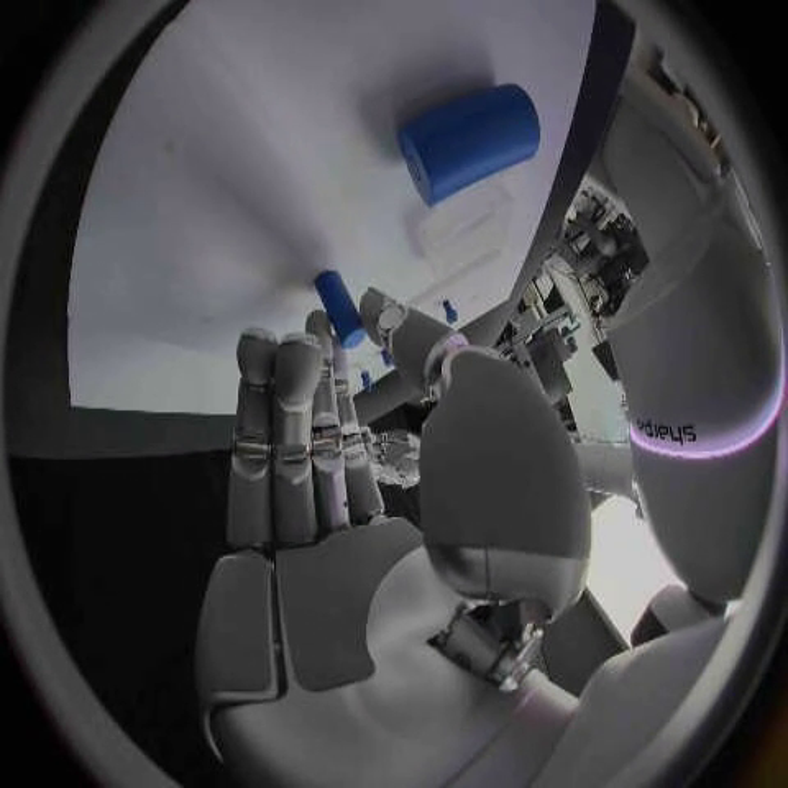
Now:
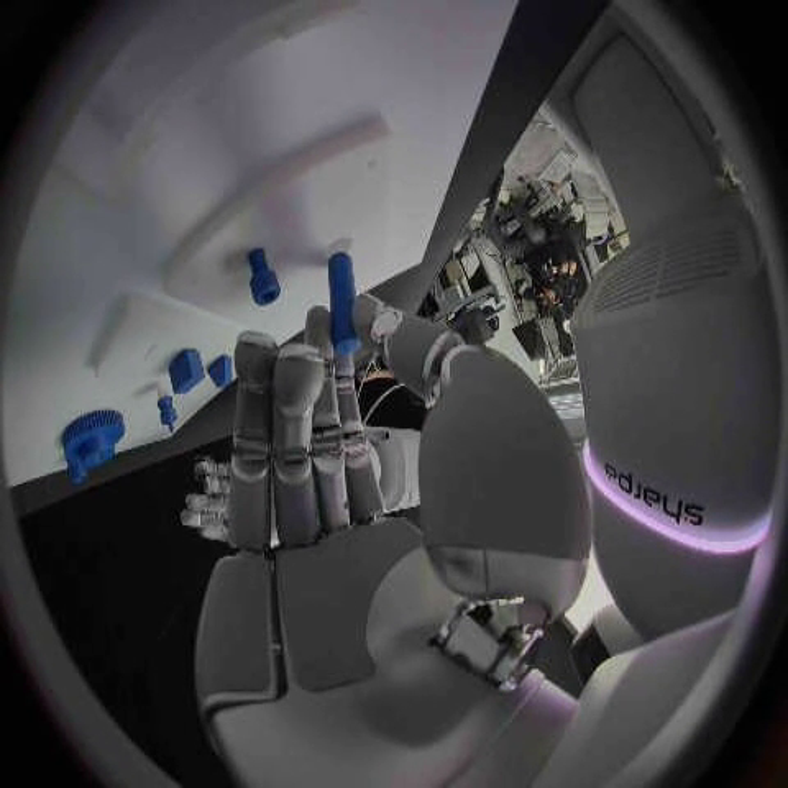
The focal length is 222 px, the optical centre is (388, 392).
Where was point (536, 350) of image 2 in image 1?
[616, 370]
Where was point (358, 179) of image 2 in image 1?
[488, 270]
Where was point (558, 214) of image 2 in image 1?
[625, 223]
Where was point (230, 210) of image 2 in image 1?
[444, 284]
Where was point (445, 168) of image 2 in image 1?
[523, 254]
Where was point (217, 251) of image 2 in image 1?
[434, 299]
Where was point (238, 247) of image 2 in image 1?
[441, 298]
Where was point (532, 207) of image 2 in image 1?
[599, 219]
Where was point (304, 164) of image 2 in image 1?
[473, 269]
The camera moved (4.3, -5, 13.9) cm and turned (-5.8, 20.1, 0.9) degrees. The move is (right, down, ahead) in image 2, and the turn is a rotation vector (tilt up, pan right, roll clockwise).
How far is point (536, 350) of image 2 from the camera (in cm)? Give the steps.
Match in image 1: (616, 370)
Lens distortion: too large to triangulate
Estimated depth ≈ 311.6 cm
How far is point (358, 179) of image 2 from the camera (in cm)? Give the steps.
Match in image 1: (488, 270)
Lens distortion: too large to triangulate
Estimated depth ≈ 8.3 cm
